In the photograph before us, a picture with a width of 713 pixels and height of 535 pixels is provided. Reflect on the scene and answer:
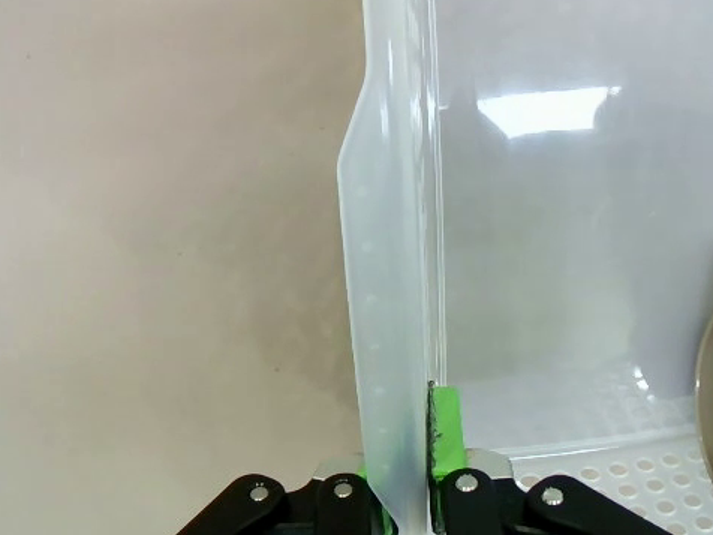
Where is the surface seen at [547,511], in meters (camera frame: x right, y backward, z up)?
(0.034, -0.089, -0.045)

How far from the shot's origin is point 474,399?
0.598ft

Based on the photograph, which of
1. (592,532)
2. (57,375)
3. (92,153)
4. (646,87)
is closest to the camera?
(592,532)

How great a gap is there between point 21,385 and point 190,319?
0.313 feet

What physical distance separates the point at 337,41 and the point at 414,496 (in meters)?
0.121

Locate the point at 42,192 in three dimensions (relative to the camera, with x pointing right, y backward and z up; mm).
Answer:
(-111, -169, 26)

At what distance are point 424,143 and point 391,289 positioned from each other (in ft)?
0.232

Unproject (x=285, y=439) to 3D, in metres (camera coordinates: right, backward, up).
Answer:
(-0.028, -0.198, -0.065)

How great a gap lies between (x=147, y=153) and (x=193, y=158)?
16 mm

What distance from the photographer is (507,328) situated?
0.171 meters

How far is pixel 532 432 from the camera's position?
0.186 m

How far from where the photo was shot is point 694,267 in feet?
0.520

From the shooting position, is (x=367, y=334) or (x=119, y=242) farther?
(x=119, y=242)

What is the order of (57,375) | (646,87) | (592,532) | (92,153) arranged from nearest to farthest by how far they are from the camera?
(592,532) < (646,87) < (92,153) < (57,375)

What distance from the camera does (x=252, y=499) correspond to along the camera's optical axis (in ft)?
0.308

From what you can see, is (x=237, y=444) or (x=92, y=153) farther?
(x=237, y=444)

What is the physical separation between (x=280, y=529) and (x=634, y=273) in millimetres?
135

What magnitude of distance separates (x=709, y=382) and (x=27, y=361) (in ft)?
0.879

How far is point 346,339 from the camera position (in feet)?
0.596

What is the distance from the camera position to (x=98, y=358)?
19.1cm

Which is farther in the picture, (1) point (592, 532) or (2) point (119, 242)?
(2) point (119, 242)

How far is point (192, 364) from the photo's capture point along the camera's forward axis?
0.189 m

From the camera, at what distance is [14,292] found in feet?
0.605
